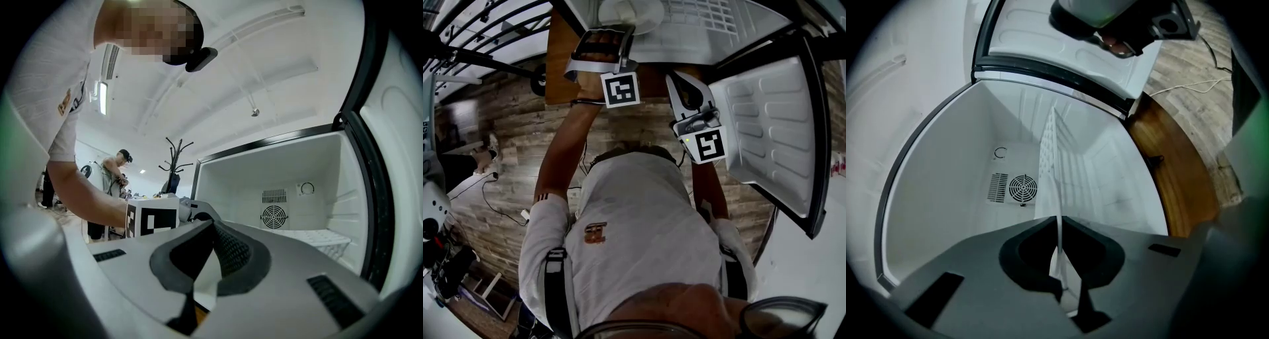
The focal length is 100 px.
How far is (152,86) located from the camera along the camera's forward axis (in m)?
2.137

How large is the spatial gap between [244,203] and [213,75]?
294.0 centimetres

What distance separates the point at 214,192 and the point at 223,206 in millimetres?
81

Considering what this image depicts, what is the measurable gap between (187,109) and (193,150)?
7.660 ft

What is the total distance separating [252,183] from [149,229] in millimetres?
396

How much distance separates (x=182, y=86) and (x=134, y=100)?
6.093 feet

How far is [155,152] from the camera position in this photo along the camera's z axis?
4.915 meters

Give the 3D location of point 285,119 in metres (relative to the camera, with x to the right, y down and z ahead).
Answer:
(2.474, -1.668, 2.705)

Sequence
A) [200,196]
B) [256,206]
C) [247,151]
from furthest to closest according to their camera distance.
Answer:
[256,206] → [200,196] → [247,151]

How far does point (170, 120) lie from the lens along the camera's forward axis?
3405 millimetres

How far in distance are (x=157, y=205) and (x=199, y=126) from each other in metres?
3.909

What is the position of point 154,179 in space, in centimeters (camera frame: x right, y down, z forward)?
(-372.6, 67.6, 593.3)

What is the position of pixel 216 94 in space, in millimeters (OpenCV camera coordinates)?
(145, -2114, 2469)

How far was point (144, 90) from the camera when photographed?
7.228 ft

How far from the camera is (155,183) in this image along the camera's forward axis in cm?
595.0

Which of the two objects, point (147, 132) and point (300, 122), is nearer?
point (300, 122)

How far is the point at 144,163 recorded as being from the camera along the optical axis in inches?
201.24

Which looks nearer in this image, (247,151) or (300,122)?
(247,151)

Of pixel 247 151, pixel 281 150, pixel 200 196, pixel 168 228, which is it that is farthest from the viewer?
pixel 200 196

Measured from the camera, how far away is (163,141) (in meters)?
4.624

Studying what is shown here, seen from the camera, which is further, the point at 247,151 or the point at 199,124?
the point at 199,124

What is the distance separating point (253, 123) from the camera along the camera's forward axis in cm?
319.2

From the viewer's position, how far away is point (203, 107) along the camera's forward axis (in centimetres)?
292.6
